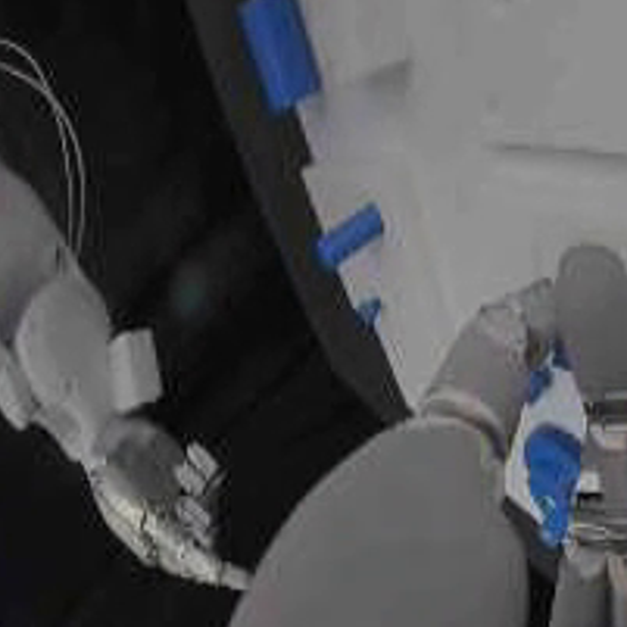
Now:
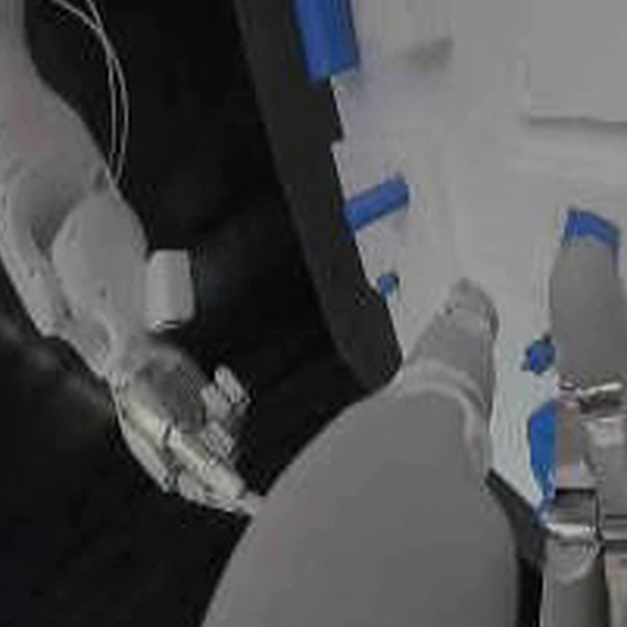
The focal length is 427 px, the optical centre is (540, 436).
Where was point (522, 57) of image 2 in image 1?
[491, 82]
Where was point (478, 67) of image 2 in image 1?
[445, 91]
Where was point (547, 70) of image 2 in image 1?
[519, 96]
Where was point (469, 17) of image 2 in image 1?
[430, 38]
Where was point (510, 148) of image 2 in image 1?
[485, 176]
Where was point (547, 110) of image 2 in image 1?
[522, 139]
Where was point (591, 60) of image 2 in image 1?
[567, 85]
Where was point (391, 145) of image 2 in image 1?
[361, 173]
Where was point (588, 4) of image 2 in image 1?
[560, 23]
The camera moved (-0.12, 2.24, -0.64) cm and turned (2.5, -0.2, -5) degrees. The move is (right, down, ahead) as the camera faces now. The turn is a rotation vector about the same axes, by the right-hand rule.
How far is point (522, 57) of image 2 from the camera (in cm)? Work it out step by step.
Same point in image 1: (491, 82)
Lens distortion: too large to triangulate
Depth ≈ 14.1 cm
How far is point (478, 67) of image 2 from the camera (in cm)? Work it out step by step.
Same point in image 1: (445, 91)
Lens distortion: too large to triangulate
Depth ≈ 16.3 cm
